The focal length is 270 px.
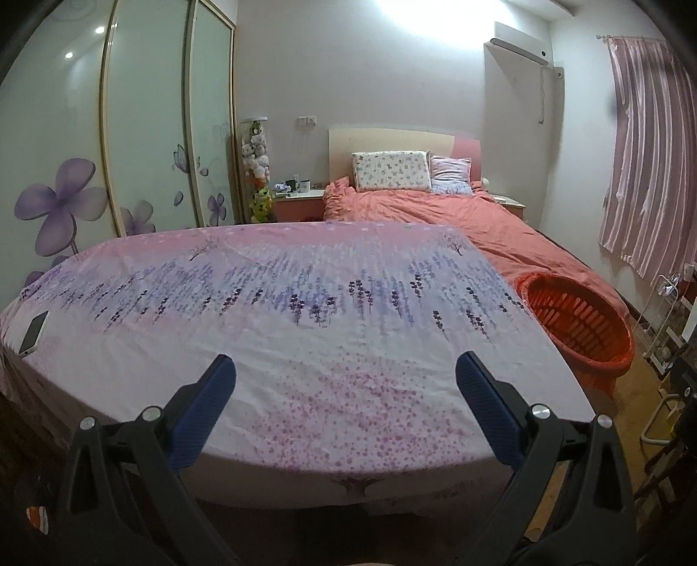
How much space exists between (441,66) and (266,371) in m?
2.82

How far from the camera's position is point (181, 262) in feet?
1.61

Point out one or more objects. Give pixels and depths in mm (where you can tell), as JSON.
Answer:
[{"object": "table", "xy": [305, 327], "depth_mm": 332}, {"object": "phone", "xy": [34, 333]}, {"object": "basket", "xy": [580, 322]}]

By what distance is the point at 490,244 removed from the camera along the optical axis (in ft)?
4.07

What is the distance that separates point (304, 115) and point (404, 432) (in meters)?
2.49

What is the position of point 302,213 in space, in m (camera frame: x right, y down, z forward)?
(-0.373, -0.589, 2.170)

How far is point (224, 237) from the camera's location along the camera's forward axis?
0.61m

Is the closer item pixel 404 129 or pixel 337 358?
pixel 337 358

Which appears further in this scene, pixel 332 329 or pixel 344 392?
pixel 332 329

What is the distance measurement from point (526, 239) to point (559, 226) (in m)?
1.74

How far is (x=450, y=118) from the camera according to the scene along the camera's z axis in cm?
207.0

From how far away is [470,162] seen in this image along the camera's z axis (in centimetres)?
219.4

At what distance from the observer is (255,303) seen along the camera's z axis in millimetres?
371

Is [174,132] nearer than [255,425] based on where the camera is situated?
No

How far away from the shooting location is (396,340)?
0.31 m

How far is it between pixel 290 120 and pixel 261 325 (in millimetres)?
2331

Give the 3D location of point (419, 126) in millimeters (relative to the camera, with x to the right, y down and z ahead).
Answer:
(672, -1468, 2122)

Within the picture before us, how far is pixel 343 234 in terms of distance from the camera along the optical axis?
0.59 metres
